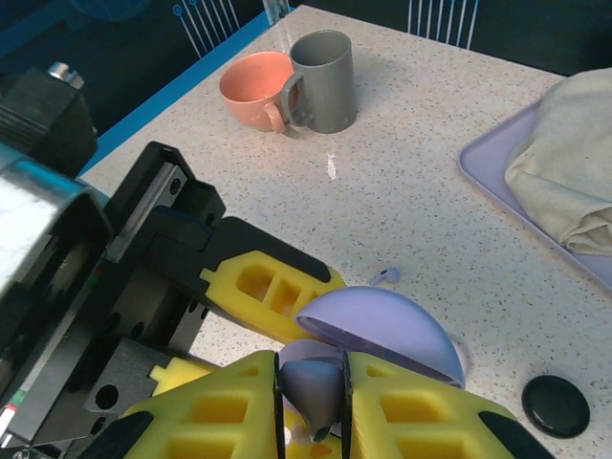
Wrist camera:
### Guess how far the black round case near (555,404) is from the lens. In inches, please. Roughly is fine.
~12 inches

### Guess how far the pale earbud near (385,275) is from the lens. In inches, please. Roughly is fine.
~16 inches

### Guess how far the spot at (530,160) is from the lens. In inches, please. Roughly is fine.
~17 inches

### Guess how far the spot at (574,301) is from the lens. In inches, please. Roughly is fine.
~14 inches

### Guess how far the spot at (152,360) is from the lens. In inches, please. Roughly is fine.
~4 inches

